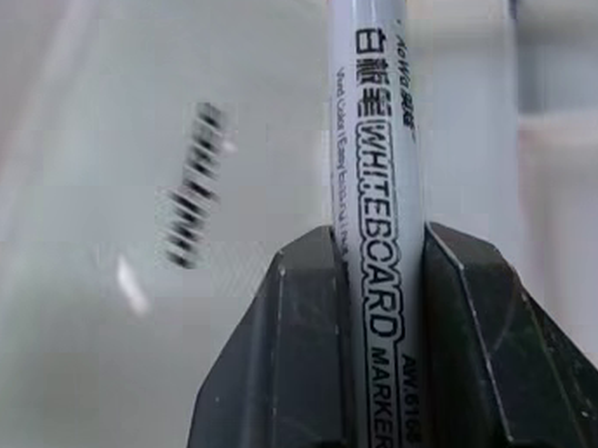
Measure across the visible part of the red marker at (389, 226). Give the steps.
Actual size ≈ 1.2 cm
Endpoints: (333, 230), (424, 225)
Apparent size = sqrt((424 - 333)^2 + (230 - 225)^2) = 91 px
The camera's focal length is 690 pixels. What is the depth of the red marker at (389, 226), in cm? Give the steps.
Depth = focal length * actual size / apparent size = 690 * 1.2 / 91 = 9.1 cm
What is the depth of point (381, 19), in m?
0.109
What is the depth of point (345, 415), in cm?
6.1
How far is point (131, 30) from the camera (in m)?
0.191
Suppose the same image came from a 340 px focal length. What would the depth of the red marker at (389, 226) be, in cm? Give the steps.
Depth = focal length * actual size / apparent size = 340 * 1.2 / 91 = 4.5 cm
